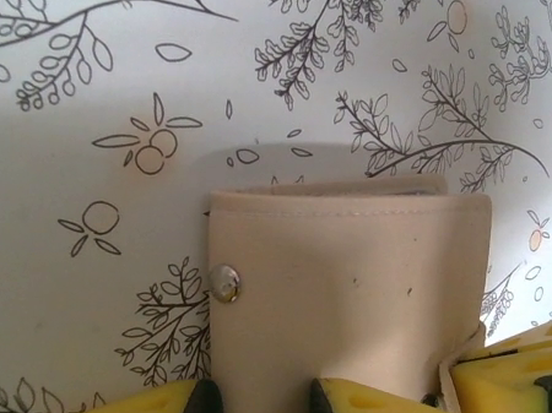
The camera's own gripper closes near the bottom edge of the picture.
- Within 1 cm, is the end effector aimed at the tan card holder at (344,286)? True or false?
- False
